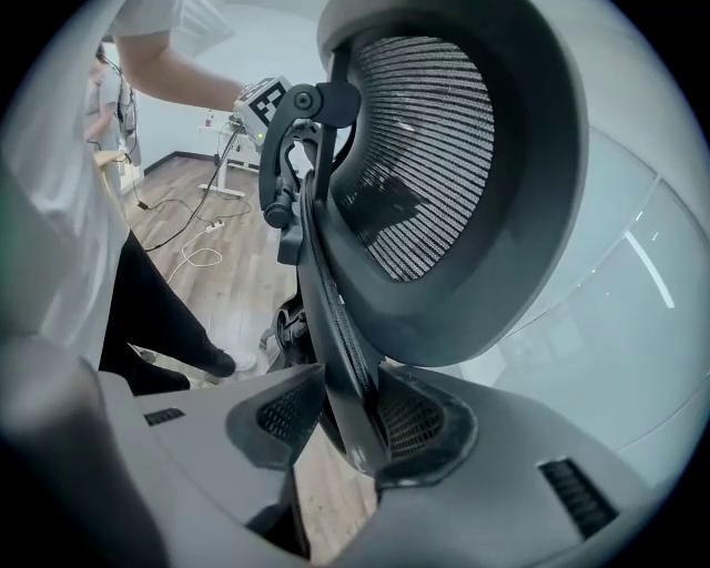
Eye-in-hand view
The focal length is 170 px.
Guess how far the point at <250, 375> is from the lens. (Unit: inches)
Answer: 30.0 inches or so.
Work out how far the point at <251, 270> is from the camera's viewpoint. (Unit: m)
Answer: Somewhere near 1.144 metres.
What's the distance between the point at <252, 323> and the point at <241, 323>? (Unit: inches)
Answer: They're about 2.7 inches apart.
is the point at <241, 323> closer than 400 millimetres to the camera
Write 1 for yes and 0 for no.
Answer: 0
